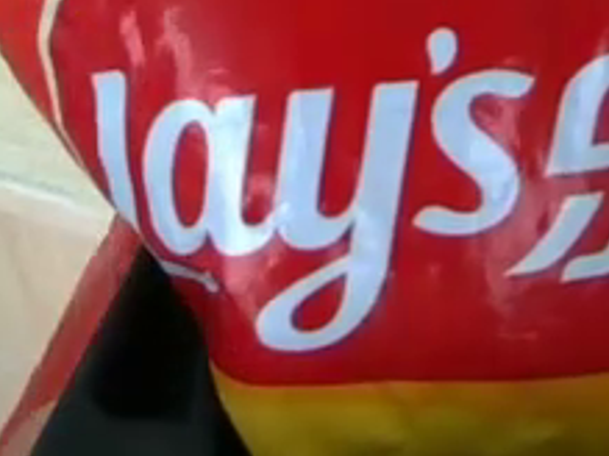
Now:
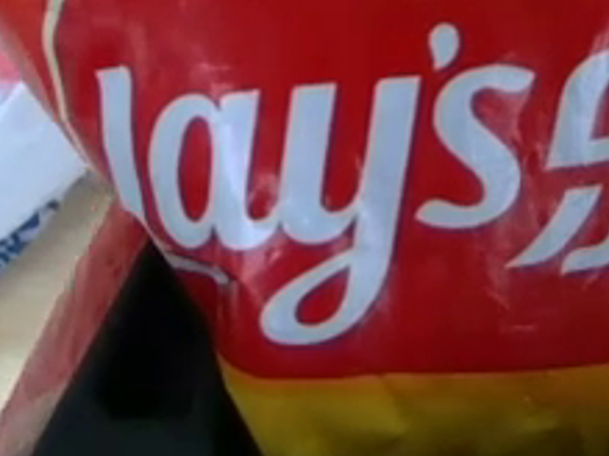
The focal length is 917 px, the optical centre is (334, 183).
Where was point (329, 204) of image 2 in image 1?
moved
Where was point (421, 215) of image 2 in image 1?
moved
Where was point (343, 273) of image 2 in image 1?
moved
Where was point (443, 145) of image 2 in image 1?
moved
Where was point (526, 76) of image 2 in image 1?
moved
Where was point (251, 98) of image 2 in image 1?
moved
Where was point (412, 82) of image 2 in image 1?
moved
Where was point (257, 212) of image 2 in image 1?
moved
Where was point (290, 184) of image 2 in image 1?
moved
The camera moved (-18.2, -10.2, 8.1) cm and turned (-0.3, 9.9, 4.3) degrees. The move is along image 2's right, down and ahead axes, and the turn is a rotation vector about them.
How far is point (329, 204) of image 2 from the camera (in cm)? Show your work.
Same point in image 1: it moved, so can't triangulate
Depth ≈ 7.0 cm
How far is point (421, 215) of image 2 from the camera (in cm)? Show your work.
Same point in image 1: it moved, so can't triangulate
Depth ≈ 7.0 cm
